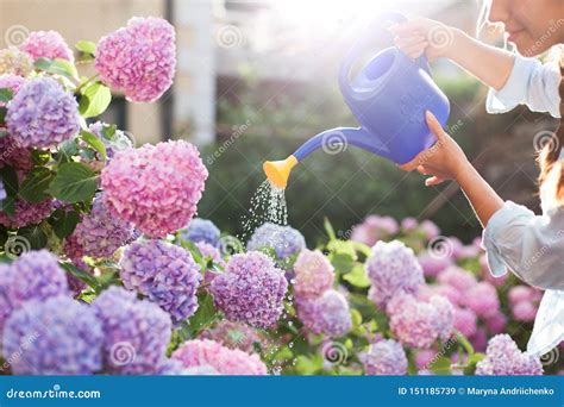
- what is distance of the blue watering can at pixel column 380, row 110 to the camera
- That's 249 cm.
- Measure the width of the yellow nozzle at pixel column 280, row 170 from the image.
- 5 cm, roughly.
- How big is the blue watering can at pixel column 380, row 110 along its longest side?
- 39 cm or so.
